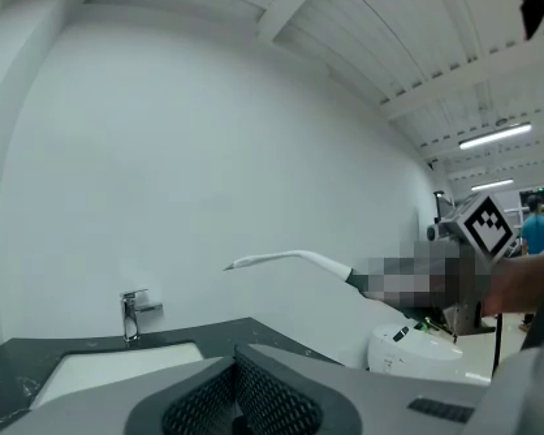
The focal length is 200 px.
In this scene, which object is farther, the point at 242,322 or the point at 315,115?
the point at 315,115

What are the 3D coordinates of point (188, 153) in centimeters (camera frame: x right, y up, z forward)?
(-34.5, 28.5, 78.3)

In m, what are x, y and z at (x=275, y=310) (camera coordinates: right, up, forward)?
(0.026, -0.439, 0.871)

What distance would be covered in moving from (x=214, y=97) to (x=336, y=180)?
85.1 centimetres

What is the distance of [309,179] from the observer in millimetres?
1135

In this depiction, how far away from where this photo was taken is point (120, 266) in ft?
1.828

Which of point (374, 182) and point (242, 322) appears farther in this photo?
point (374, 182)

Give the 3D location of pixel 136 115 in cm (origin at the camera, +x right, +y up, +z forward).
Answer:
(-54.8, 46.3, 68.6)

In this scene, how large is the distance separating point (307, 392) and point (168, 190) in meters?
0.798

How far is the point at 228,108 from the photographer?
933mm

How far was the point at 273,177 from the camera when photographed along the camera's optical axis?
3.281 ft

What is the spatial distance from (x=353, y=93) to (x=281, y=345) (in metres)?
2.052

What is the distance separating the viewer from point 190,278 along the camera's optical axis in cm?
69.3

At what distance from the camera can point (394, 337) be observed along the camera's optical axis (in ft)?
3.593

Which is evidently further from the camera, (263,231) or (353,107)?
(353,107)

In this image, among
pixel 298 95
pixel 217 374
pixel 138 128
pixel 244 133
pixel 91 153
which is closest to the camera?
pixel 217 374

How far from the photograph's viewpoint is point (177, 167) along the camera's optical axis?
0.749 m

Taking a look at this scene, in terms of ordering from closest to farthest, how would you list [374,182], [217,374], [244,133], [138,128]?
[217,374], [138,128], [244,133], [374,182]

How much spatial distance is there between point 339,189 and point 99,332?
1.442 m

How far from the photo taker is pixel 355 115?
1.610 m

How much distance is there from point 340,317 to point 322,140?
3.639ft

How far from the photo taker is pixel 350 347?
1.137m

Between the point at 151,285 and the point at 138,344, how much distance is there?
22.0 cm
